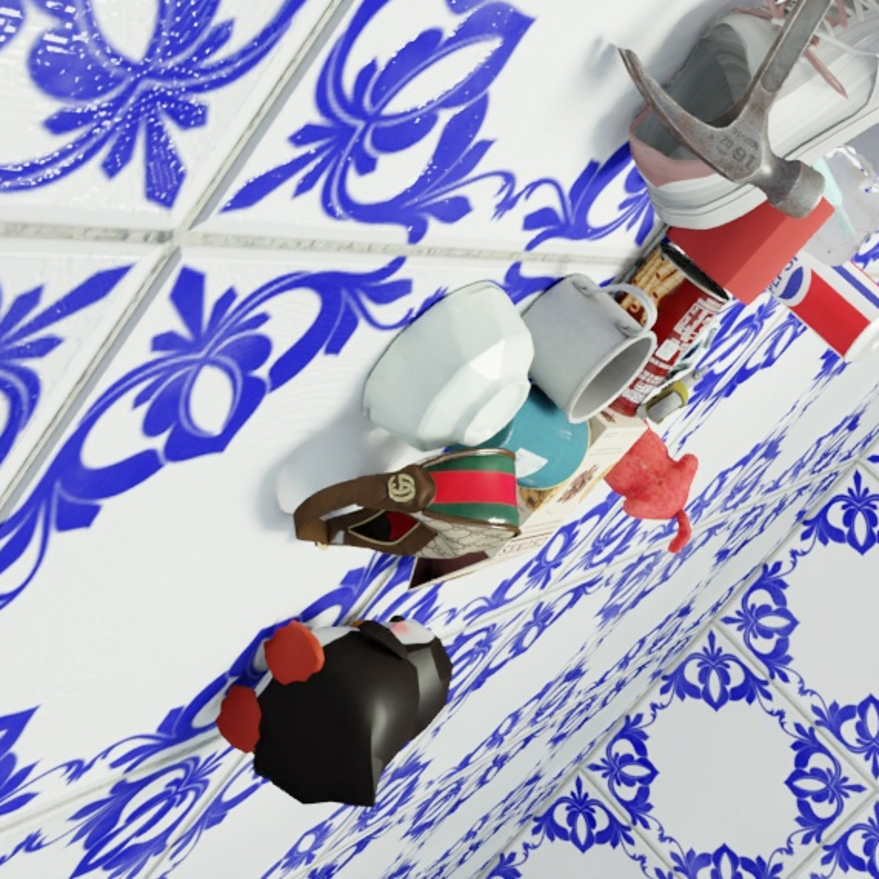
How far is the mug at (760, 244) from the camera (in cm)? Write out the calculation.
Opposite edges: (824, 197), (731, 296)
Real size ≈ 10.2 cm
Size in the image = √((824 − 731)² + (296 − 197)²) = 136 px
Focal length ≈ 1410 px
Distance from the camera = focal length × real size / size in the image = 1410 × 10.2 / 136 = 105.7 cm
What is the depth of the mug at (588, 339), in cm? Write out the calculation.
Opposite edges: (581, 274), (581, 423)
Real size ≈ 10.2 cm
Size in the image = 423 − 274 = 149 px
Distance from the camera = focal length × real size / size in the image = 1410 × 10.2 / 149 = 96.5 cm
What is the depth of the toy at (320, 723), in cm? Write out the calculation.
Opposite edges: (221, 702), (446, 702)
Real size ≈ 17.7 cm
Size in the image = 446 − 221 = 225 px
Distance from the camera = focal length × real size / size in the image = 1410 × 17.7 / 225 = 110.9 cm
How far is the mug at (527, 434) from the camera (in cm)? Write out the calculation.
Opposite edges: (471, 448), (588, 425)
Real size ≈ 8.4 cm
Size in the image = √((588 − 471)² + (448 − 425)²) = 119 px
Distance from the camera = focal length × real size / size in the image = 1410 × 8.4 / 119 = 99.5 cm
